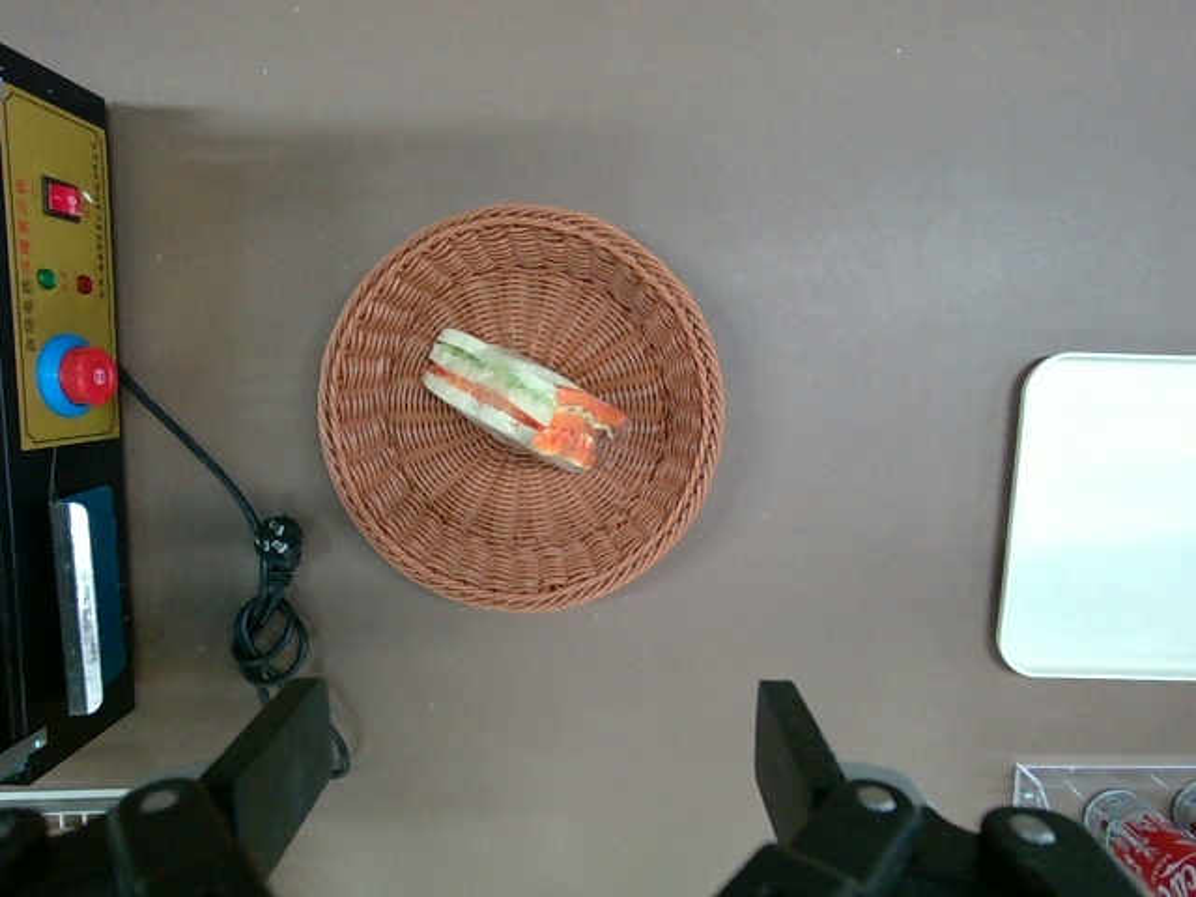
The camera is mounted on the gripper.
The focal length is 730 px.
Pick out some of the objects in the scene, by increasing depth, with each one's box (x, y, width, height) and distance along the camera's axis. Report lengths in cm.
- wrapped sandwich: [422, 329, 204, 144]; 45.5 cm
- black yellow control box: [0, 45, 133, 736]; 50.4 cm
- red soda can: [1084, 790, 112, 107]; 57.0 cm
- brown wicker basket: [320, 206, 403, 405]; 57.4 cm
- white tray: [998, 353, 198, 327]; 58.5 cm
- clear plastic container: [1013, 761, 183, 59]; 61.2 cm

